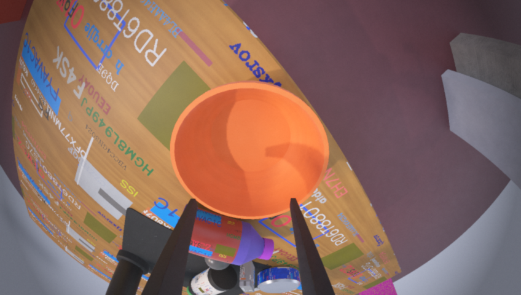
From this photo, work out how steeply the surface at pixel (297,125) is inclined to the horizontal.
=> 52 deg
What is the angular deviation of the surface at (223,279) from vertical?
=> 0 deg
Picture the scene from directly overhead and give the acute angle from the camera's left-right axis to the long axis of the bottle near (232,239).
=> 23 deg
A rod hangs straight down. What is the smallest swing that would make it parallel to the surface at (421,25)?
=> 90 deg
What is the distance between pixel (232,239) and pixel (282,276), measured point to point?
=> 0.175m
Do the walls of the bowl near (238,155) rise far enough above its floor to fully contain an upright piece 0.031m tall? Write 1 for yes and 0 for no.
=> 1
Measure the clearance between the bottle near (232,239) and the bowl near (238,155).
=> 0.045m
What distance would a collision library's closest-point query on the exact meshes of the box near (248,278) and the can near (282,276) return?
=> 0.016m
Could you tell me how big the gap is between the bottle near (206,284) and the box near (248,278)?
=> 0.013m
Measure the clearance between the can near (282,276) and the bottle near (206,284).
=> 0.043m
